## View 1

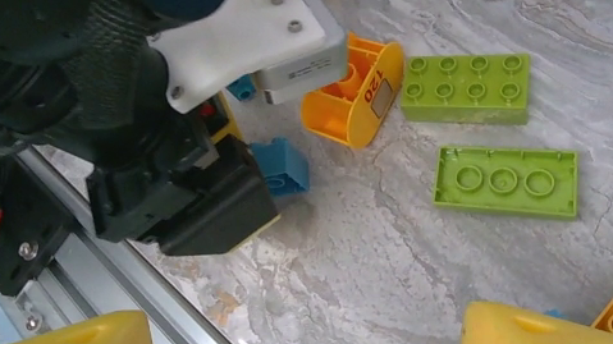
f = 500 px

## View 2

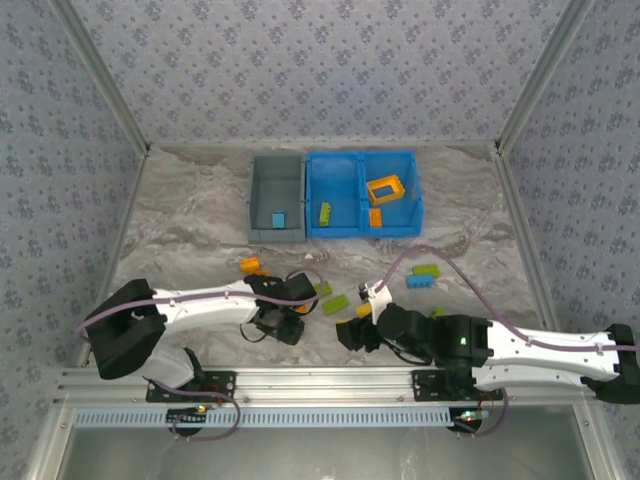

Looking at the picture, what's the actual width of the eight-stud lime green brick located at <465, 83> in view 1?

36 mm

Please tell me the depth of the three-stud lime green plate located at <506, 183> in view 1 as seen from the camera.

241 mm

